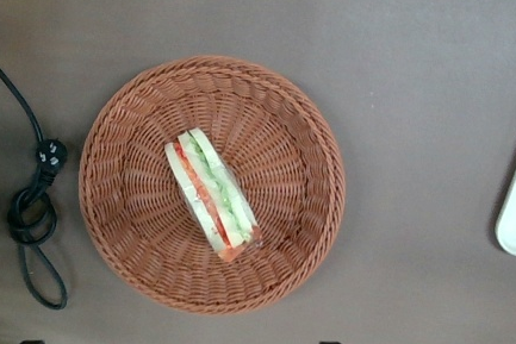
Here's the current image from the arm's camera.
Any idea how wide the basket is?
~29 centimetres.
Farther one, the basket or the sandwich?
The basket.
